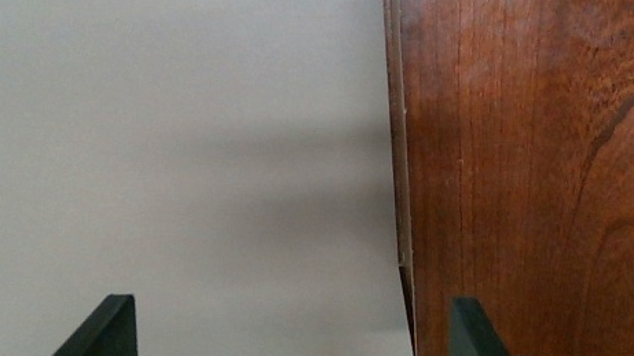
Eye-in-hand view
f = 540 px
Check the distance from my fingertips to the box at column 585, row 145.
a) 12.9 cm
b) 6.0 cm
c) 2.8 cm
d) 27.6 cm
-> d)
